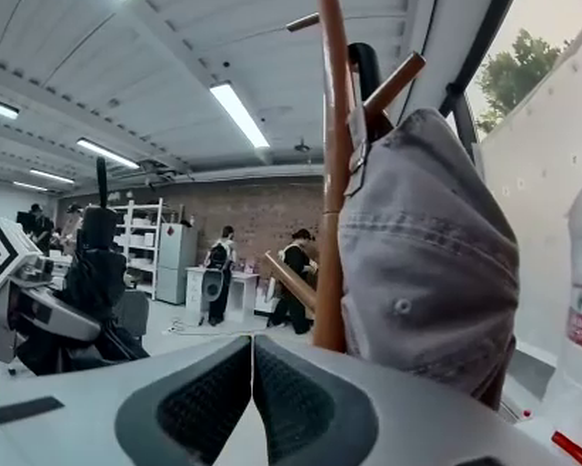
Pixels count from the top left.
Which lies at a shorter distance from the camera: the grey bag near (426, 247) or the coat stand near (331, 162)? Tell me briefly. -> The grey bag, I think.
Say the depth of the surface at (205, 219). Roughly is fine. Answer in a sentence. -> It's roughly 403 cm from the lens.
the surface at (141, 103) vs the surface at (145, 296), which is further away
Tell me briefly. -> The surface at (141, 103), by depth.
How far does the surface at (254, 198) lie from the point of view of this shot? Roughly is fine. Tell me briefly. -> Somewhere near 388 cm.
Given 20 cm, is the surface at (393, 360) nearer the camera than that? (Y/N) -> Y
